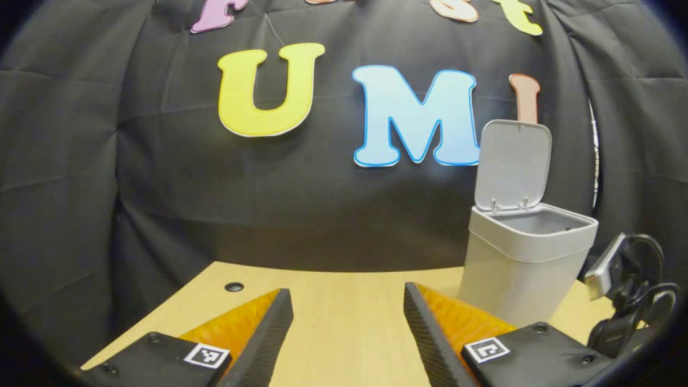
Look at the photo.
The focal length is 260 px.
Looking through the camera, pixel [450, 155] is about 686 mm away.
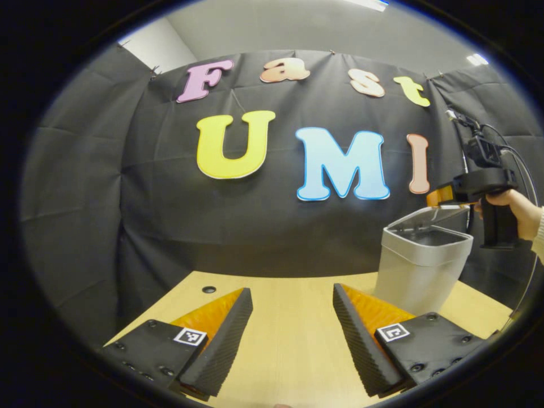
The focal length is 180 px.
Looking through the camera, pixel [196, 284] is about 652 mm away.
